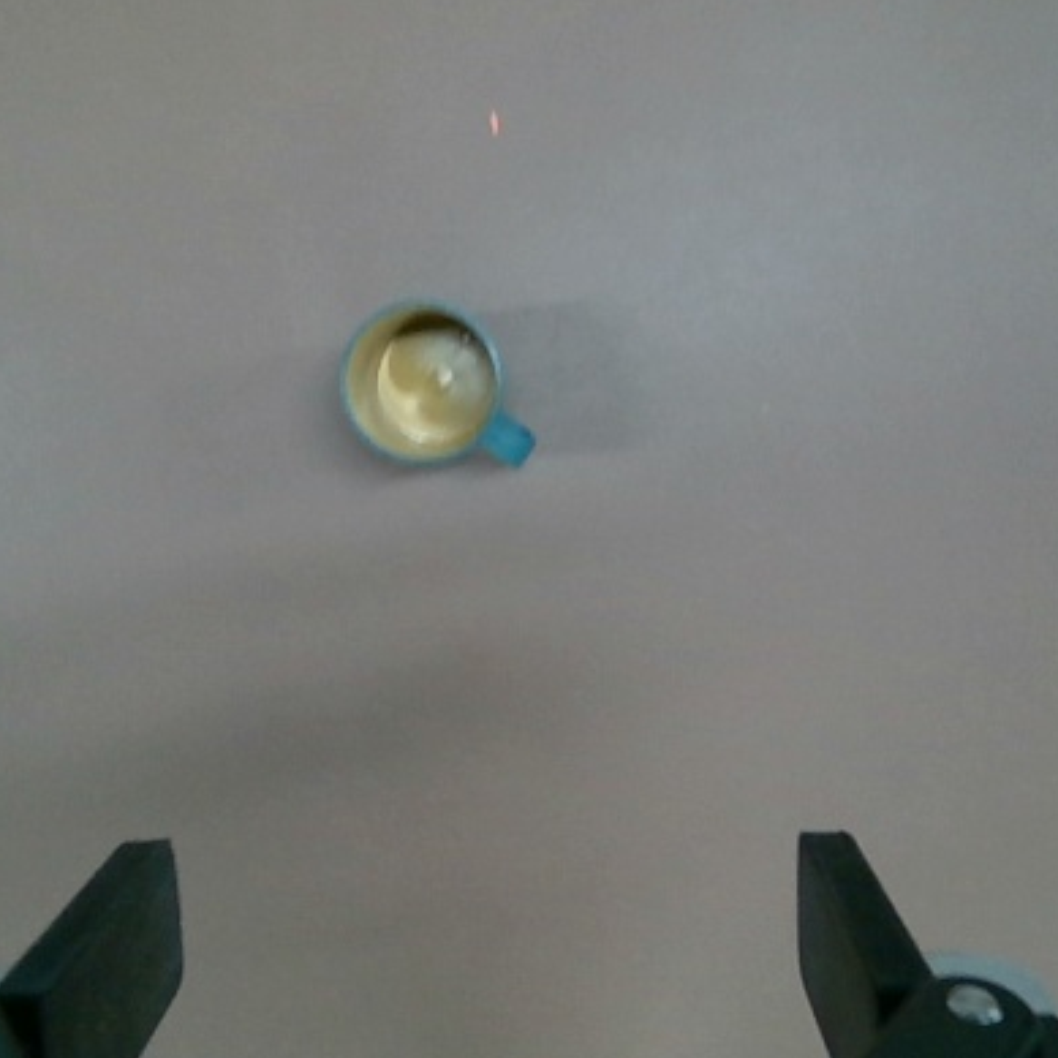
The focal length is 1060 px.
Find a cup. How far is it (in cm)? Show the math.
Position in the image: (422, 371)
Opposite edges: (341, 384), (501, 384)
Apparent size = 501 - 341 = 160 px
True size ~ 9.1 cm
Depth = focal length * true size / apparent size = 1060 * 9.1 / 160 = 60.3 cm
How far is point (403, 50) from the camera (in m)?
0.606
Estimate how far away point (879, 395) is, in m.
0.619
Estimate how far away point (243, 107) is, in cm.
60.9
